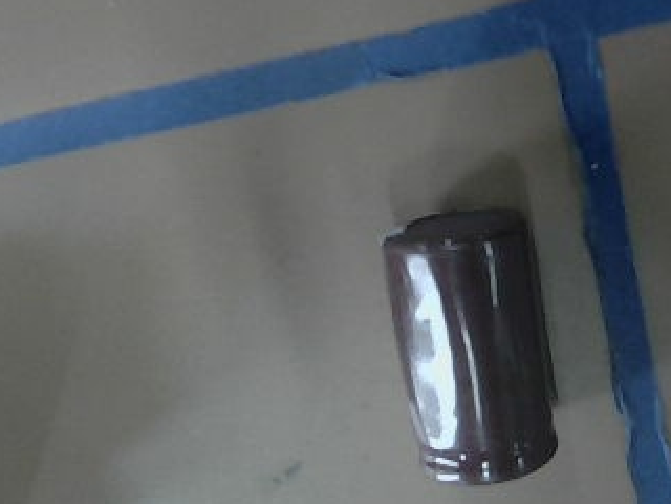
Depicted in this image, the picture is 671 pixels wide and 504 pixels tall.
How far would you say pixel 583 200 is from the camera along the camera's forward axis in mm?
201

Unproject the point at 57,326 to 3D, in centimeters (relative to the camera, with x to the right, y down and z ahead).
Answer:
(-6.7, 1.8, 24.0)

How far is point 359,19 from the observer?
0.665 feet

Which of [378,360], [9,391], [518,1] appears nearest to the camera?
[518,1]

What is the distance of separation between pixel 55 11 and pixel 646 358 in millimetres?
150

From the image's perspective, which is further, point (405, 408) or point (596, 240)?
point (405, 408)

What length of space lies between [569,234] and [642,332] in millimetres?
27

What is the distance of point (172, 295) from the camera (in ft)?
0.755

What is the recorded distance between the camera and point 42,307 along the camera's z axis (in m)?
0.239

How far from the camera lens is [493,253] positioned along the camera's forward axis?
0.184 m

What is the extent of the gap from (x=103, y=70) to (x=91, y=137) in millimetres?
16

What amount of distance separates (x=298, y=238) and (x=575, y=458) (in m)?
0.080

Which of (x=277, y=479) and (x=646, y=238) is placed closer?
(x=646, y=238)

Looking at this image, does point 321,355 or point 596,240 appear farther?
point 321,355

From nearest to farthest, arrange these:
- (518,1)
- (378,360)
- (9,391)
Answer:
1. (518,1)
2. (378,360)
3. (9,391)

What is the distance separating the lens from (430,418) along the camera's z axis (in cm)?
19.4

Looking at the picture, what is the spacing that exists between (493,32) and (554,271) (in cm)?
5.2

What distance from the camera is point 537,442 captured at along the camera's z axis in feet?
0.634

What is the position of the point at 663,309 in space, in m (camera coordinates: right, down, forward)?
(0.070, 0.012, 0.203)

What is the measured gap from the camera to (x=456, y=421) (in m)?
0.191

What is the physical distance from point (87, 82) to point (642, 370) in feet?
0.454

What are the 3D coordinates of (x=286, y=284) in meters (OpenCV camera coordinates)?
(-0.011, 0.007, 0.223)

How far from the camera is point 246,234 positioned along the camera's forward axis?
22.2 centimetres
